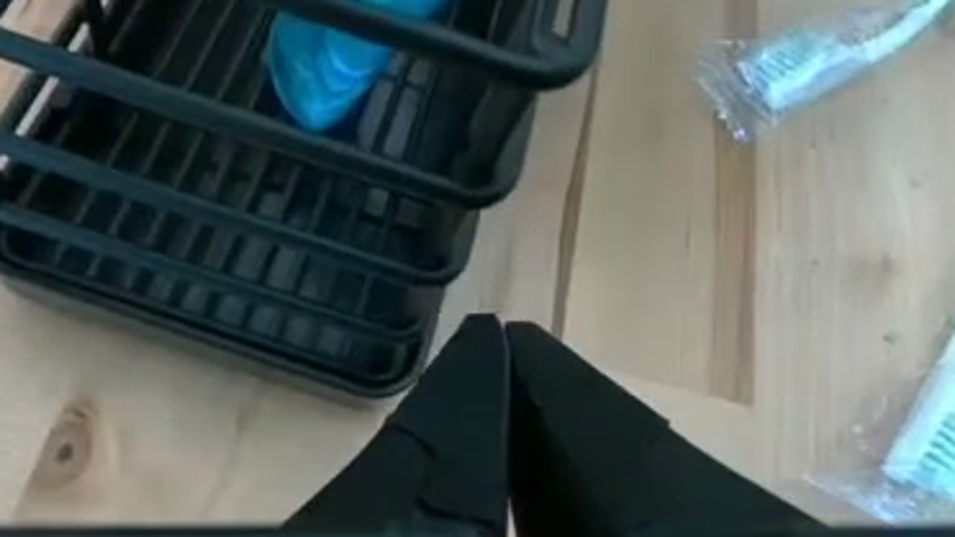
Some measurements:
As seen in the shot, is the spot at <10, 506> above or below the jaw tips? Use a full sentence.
In the shot, the spot at <10, 506> is below the jaw tips.
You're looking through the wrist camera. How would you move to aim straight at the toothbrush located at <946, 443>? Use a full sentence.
Aiming the tool tip at the toothbrush located at <946, 443> without moving forward requires 9 cm to the right and 4 cm down.
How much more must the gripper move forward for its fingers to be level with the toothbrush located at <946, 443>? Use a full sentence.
In the pointing direction, the distance still to close between the jaws and the toothbrush located at <946, 443> is 3 cm.
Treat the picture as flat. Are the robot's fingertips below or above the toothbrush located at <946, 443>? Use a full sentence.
The robot's fingertips appear above the toothbrush located at <946, 443> in the picture.
